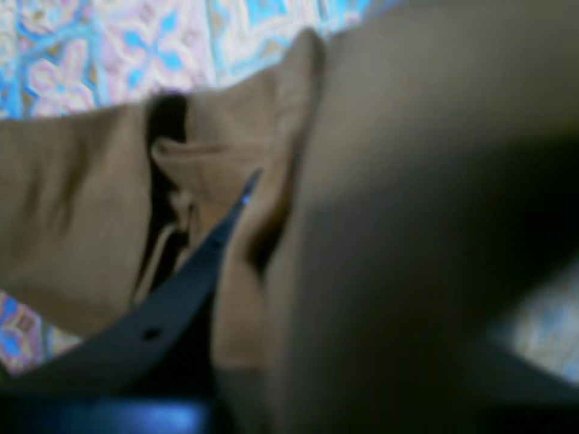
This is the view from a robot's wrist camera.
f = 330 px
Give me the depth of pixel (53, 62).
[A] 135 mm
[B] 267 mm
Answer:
[B] 267 mm
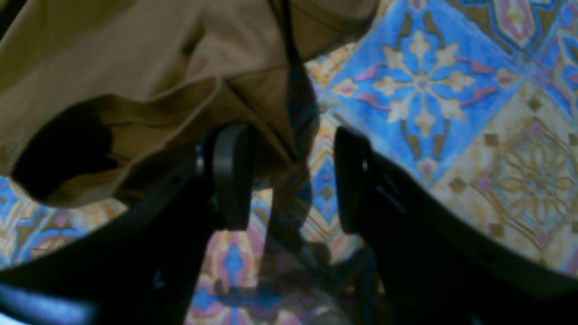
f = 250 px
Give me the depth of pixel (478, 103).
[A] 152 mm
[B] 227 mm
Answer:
[A] 152 mm
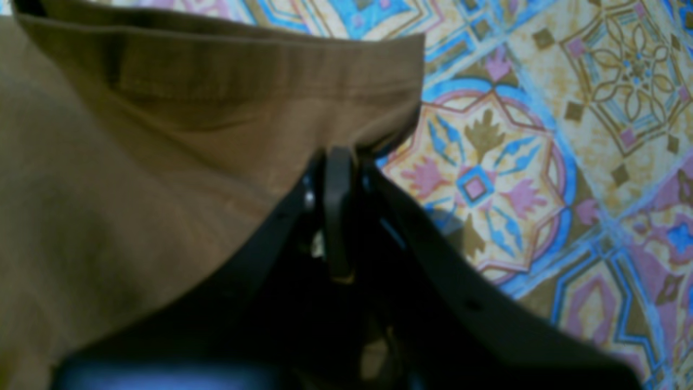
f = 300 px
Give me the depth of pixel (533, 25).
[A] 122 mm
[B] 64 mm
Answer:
[A] 122 mm
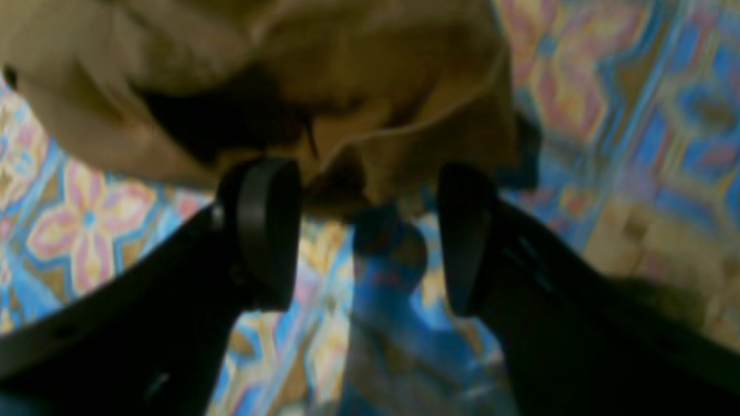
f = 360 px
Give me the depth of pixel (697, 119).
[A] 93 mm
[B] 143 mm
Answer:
[B] 143 mm
